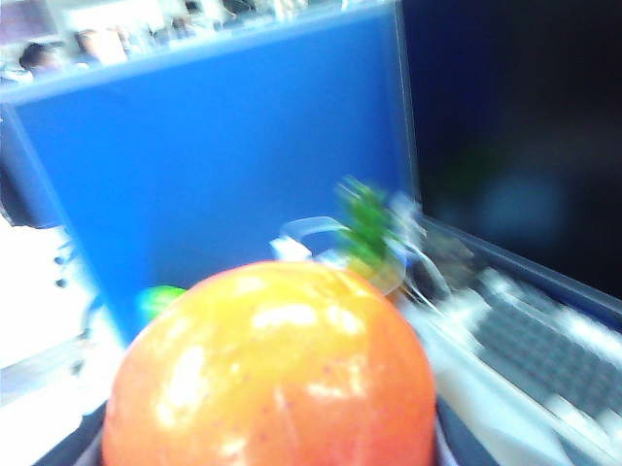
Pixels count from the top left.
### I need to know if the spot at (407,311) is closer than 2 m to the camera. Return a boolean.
true

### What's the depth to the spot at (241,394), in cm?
The spot at (241,394) has a depth from the camera of 7.2 cm.

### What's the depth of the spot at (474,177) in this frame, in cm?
From the lens, the spot at (474,177) is about 47.8 cm away.

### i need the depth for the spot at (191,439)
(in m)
From where the picture was taken, the spot at (191,439) is about 0.070 m away.

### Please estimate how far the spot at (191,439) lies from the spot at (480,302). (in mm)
In the real scene, the spot at (191,439) and the spot at (480,302) are separated by 599 mm, point to point.

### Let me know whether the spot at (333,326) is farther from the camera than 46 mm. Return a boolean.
true

